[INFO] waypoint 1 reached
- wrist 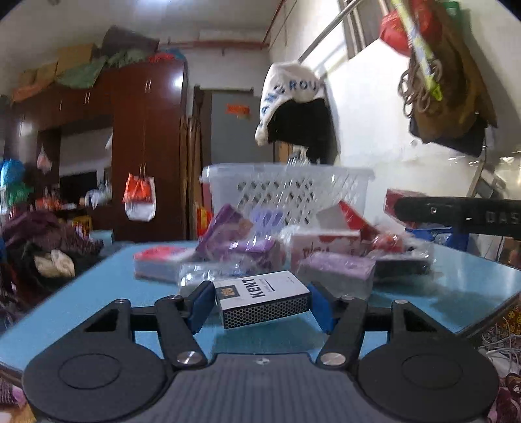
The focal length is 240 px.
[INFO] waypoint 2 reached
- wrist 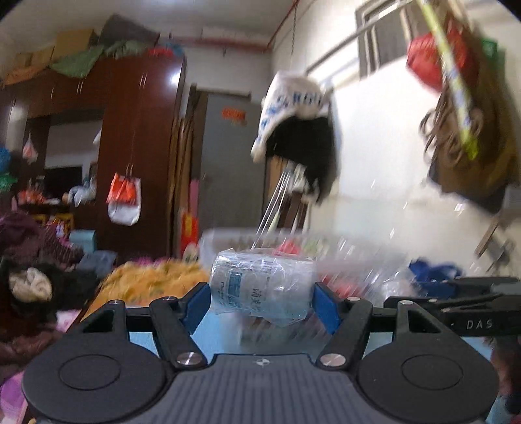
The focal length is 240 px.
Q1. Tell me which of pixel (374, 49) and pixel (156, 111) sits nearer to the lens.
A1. Pixel (374, 49).

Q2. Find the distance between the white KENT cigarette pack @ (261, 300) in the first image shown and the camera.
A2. 0.13 meters.

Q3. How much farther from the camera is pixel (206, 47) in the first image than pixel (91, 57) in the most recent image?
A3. 0.90 meters.

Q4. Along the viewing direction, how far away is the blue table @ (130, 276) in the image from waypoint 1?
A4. 0.27 meters.

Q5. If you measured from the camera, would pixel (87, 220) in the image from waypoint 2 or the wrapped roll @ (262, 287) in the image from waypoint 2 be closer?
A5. The wrapped roll @ (262, 287) in the image from waypoint 2.

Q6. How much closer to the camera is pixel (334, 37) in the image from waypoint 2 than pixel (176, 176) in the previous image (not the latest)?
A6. 1.10 meters.

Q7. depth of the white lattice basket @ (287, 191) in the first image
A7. 0.35 meters.

